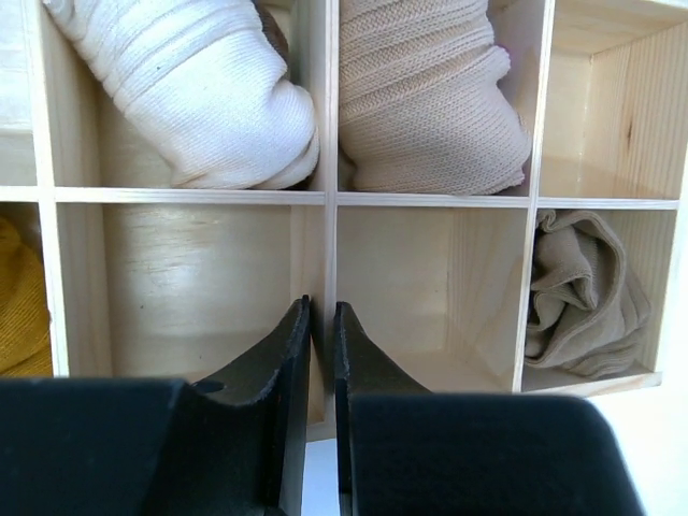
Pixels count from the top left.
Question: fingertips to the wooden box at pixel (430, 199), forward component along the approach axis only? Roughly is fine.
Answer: around 2 cm

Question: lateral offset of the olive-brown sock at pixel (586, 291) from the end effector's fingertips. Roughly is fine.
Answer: right: 10 cm

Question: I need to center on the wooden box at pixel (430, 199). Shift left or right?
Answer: right

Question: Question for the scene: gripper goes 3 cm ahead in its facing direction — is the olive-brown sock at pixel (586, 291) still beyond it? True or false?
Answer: false

